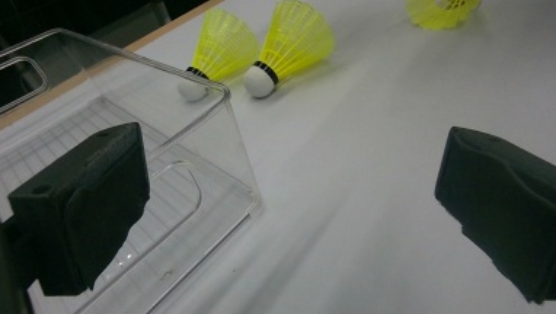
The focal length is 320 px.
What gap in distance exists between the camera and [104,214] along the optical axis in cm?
7.1

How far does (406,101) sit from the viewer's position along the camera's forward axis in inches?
9.27

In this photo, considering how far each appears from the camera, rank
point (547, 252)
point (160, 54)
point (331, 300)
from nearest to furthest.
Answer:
point (547, 252), point (331, 300), point (160, 54)

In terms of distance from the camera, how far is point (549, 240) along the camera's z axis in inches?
2.47

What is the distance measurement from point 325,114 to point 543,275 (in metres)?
0.19

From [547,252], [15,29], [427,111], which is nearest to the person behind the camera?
[547,252]

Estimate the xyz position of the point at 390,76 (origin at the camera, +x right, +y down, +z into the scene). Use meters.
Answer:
(0.094, -0.067, 0.263)

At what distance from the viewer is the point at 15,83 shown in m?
1.33

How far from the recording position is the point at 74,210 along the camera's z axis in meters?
0.06

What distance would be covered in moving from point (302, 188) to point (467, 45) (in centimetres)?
20.4

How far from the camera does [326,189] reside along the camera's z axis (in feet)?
0.63

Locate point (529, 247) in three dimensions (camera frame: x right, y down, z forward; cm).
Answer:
(5.3, 1.9, 6.8)

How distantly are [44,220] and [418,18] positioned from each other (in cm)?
34.7

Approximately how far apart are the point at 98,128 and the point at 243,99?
14.1cm

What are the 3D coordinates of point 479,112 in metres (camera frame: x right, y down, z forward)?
(0.134, -0.030, 0.213)

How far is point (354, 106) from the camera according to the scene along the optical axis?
9.57 inches

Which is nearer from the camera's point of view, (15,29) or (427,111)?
(427,111)

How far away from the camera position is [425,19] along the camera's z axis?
31.1 centimetres

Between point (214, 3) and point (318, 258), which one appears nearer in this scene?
point (318, 258)

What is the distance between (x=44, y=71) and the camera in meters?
0.29

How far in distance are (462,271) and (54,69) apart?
14.31 inches

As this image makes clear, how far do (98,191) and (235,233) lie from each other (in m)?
0.12

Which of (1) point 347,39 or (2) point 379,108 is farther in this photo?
(1) point 347,39
